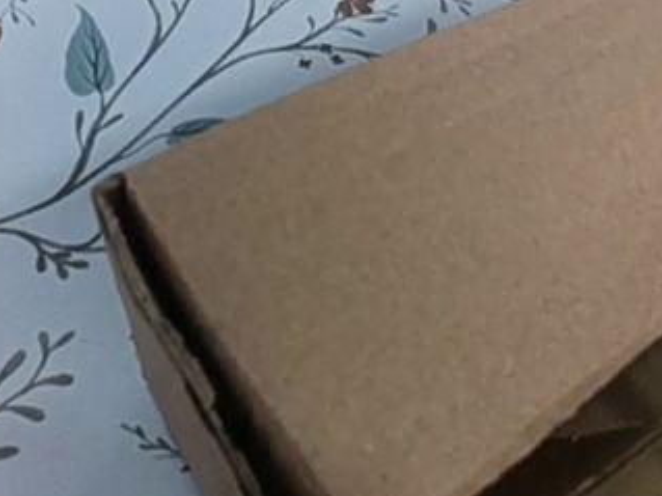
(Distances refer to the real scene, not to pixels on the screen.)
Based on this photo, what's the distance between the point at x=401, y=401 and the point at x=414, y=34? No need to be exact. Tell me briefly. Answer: 179 millimeters or so.
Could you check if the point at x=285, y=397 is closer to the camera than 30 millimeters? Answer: No
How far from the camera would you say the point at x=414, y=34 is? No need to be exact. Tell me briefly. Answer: 223 millimeters or so.
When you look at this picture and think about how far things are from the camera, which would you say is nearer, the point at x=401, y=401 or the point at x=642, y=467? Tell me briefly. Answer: The point at x=401, y=401 sits closer.
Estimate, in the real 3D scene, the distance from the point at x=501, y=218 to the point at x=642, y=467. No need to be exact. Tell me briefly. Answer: Around 146 millimeters, point to point.
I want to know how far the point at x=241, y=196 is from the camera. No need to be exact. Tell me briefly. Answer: Close to 75 millimeters.
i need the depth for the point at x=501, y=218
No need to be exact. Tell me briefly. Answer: It's 78 millimeters away.
